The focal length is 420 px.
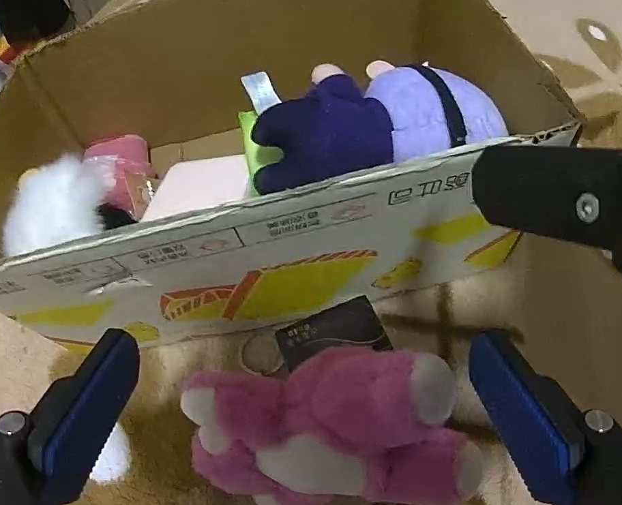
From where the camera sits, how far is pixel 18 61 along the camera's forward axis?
17.6 cm

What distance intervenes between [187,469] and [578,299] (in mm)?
216

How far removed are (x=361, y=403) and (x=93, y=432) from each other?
0.222ft

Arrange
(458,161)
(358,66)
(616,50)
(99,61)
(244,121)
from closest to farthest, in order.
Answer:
(458,161) → (244,121) → (99,61) → (358,66) → (616,50)

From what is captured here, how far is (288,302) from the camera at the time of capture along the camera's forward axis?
185 mm

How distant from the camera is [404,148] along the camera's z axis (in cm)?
14.3

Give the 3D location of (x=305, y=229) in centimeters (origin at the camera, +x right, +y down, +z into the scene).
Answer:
(-0.2, -0.7, 13.1)

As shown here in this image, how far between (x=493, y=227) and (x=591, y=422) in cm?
11.0

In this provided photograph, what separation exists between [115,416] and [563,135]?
0.515 ft

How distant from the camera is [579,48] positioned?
295 mm

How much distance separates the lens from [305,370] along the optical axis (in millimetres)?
131

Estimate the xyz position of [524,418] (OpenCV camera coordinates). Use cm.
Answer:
(4.6, 3.7, 7.8)

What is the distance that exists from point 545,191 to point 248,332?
0.164m

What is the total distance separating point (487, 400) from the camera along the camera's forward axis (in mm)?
97

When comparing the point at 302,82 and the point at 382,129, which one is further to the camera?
the point at 302,82

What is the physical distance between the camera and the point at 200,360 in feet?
0.670

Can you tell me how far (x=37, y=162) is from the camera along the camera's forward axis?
19.6 centimetres

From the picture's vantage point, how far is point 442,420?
0.104 m

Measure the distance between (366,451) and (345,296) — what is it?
0.282 ft

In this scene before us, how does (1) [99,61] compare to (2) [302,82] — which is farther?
(2) [302,82]

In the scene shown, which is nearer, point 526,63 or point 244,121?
point 526,63

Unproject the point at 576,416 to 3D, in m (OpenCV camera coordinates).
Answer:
(0.055, 0.035, 0.070)

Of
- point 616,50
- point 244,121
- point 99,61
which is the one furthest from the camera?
point 616,50
